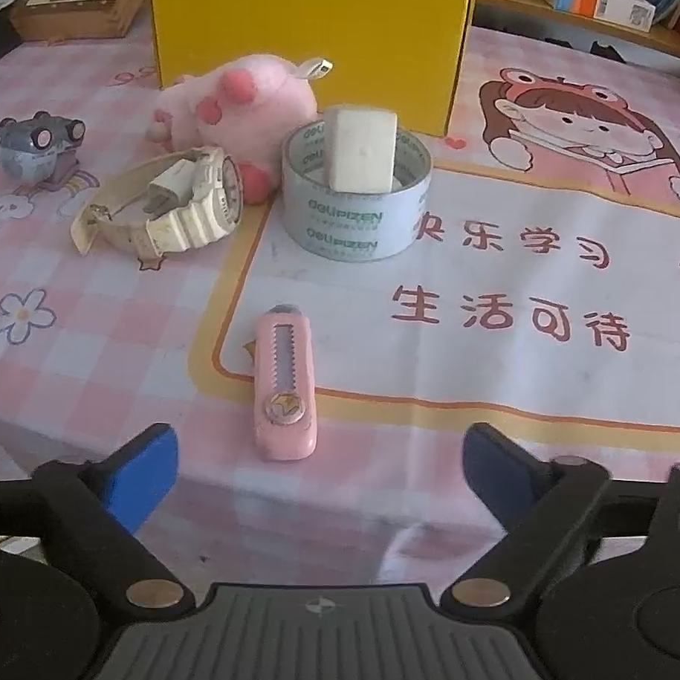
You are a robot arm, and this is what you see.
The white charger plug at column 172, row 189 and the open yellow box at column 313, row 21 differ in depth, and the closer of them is the white charger plug.
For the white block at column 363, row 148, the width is 3.4 centimetres.
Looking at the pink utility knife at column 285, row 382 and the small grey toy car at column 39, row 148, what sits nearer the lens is the pink utility knife.
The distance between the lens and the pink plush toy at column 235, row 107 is 29.7 centimetres.
